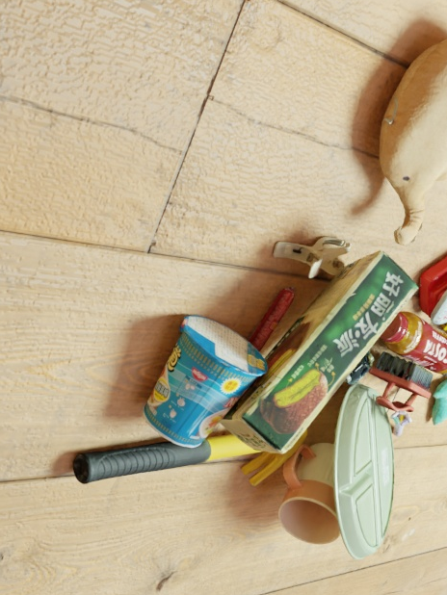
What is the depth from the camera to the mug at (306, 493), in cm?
113.4
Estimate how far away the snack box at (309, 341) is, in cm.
95.7
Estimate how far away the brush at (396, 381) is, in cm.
119.6
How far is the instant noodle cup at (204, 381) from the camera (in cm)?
90.3
